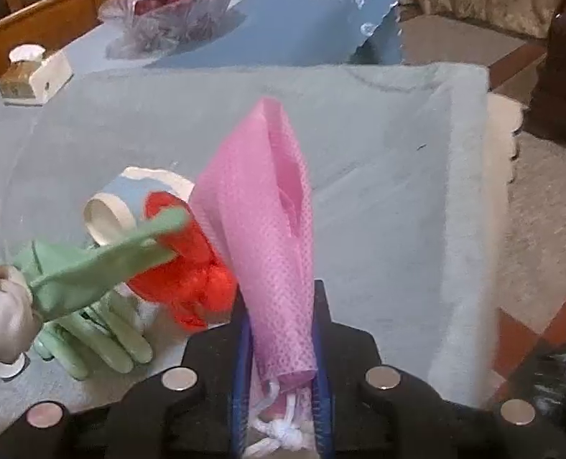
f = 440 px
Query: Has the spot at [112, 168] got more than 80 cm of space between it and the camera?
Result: No
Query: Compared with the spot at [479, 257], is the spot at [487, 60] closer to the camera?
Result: No
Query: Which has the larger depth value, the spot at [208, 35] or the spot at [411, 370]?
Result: The spot at [208, 35]
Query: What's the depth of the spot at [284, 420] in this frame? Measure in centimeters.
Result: 10.7 cm
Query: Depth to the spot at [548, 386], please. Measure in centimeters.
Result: 17.6 cm
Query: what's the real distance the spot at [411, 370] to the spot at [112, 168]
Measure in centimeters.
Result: 34.4 cm
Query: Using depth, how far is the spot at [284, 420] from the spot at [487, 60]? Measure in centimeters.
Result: 183.1 cm
